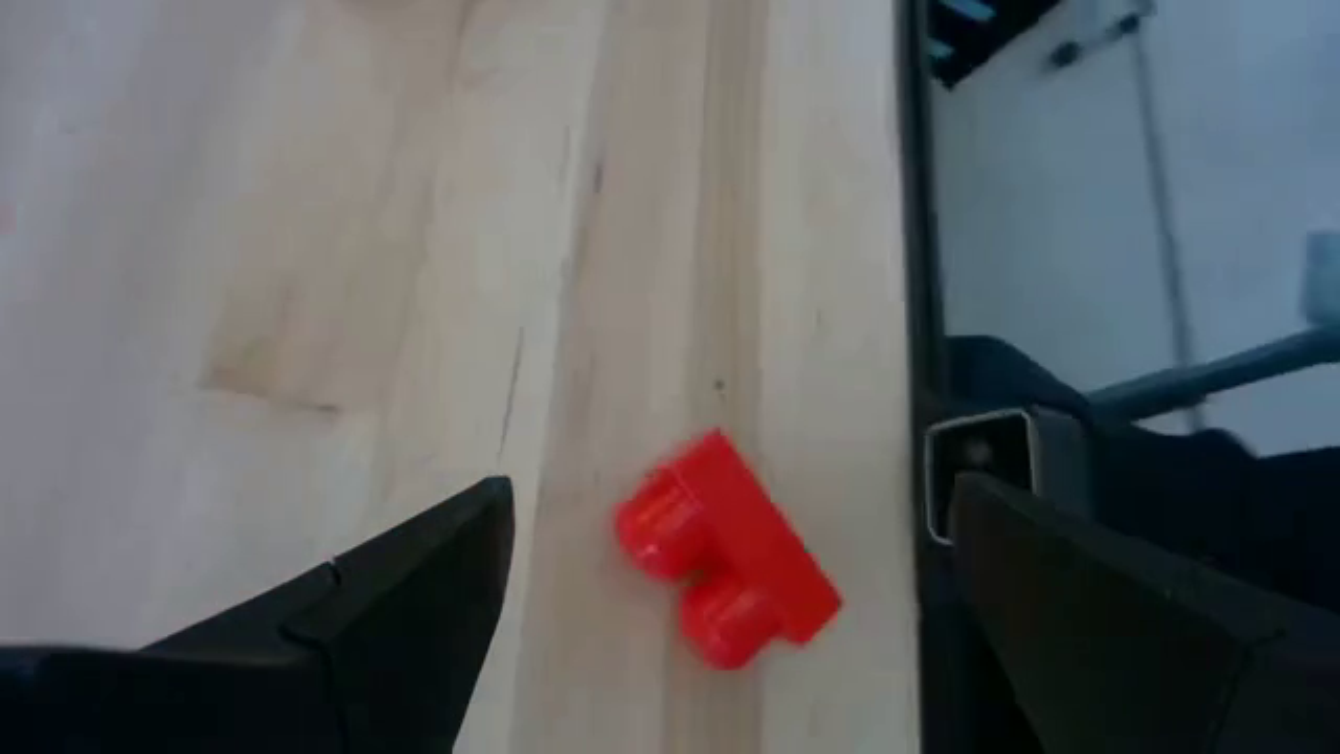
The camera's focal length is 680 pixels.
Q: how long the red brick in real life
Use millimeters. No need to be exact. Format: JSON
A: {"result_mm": 59}
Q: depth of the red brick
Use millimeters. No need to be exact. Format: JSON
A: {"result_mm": 186}
